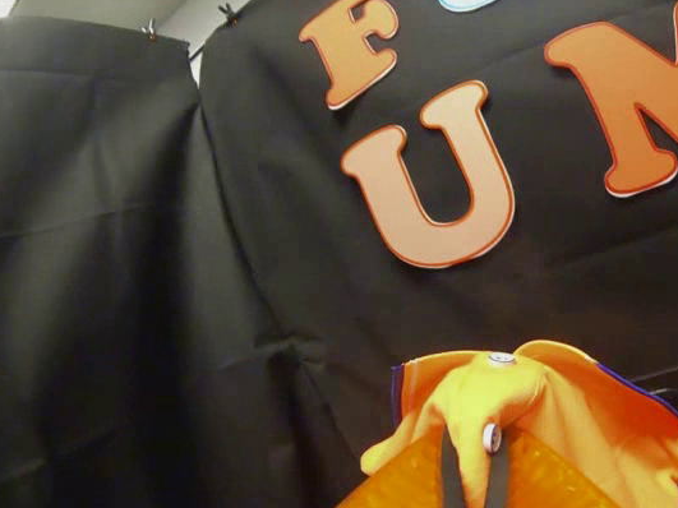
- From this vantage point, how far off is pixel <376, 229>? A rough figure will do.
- ~80cm.
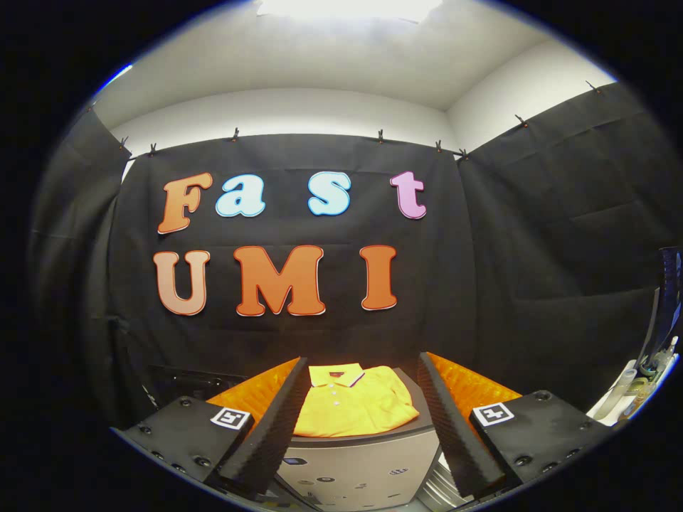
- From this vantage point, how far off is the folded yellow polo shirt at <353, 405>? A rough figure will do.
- ~38cm.
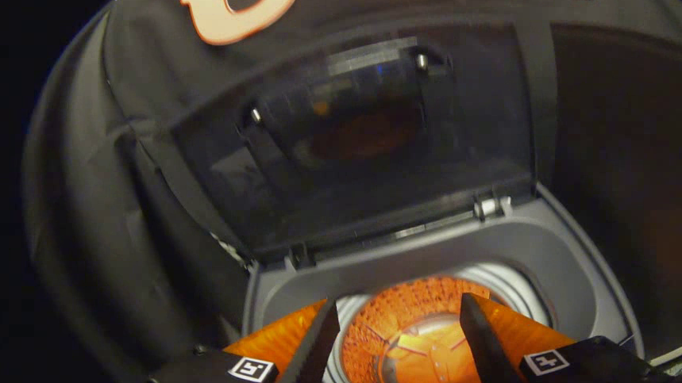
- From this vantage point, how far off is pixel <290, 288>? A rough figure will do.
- ~29cm.
